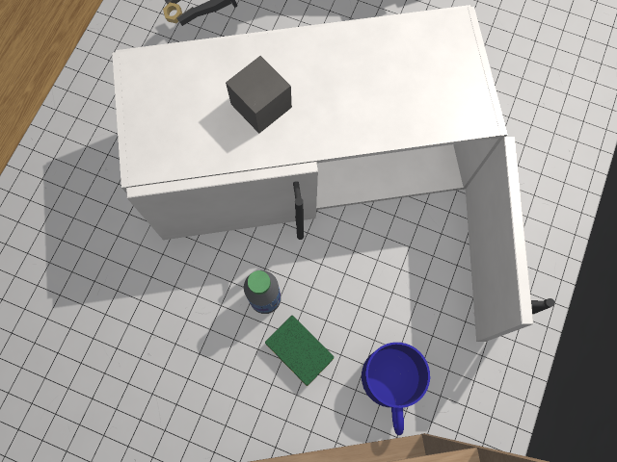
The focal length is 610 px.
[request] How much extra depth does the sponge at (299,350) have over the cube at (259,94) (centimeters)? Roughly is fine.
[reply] 15
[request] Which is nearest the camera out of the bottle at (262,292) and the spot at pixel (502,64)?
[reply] bottle at (262,292)
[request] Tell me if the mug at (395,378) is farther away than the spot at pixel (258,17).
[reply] No.
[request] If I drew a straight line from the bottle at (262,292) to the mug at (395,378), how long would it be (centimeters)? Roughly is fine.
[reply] 25
